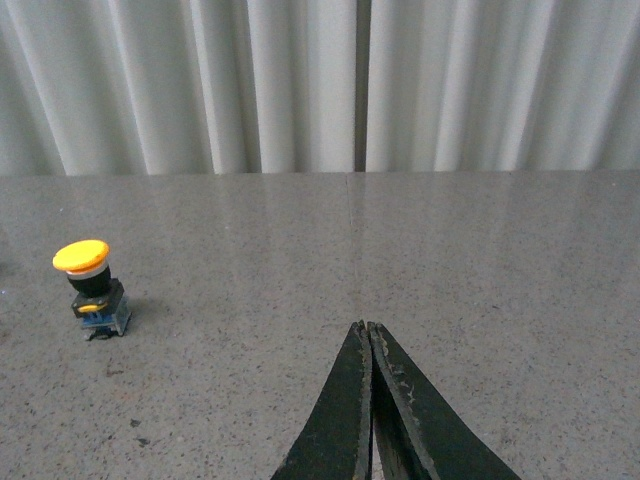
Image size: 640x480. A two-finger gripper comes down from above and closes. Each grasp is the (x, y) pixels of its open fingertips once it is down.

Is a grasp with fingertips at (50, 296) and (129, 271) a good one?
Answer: Yes

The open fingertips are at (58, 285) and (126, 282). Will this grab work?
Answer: Yes

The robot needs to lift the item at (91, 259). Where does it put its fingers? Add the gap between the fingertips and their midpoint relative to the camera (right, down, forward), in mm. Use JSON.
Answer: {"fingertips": [[49, 298], [130, 271]], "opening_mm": 60, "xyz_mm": [-182, 31, 314]}

